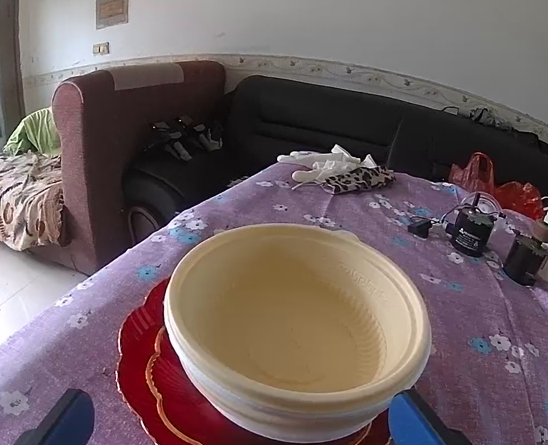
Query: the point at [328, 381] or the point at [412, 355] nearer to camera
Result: The point at [412, 355]
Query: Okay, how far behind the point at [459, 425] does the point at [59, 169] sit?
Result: 1.48 metres
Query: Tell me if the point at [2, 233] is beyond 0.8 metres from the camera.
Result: Yes
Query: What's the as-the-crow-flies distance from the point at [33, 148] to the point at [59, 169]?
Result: 0.71 metres
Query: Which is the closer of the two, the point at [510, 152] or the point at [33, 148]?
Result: The point at [510, 152]
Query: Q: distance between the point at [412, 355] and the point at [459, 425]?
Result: 0.14 metres
